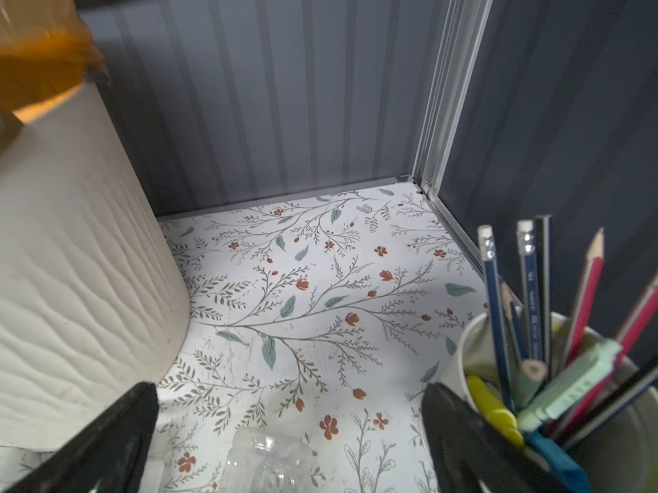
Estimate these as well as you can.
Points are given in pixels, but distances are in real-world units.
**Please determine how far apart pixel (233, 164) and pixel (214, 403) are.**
336 millimeters

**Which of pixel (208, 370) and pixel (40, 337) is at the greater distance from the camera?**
pixel (208, 370)

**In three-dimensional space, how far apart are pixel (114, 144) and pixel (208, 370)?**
219 millimeters

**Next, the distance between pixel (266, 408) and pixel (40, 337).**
185 millimeters

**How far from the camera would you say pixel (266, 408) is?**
259 millimeters

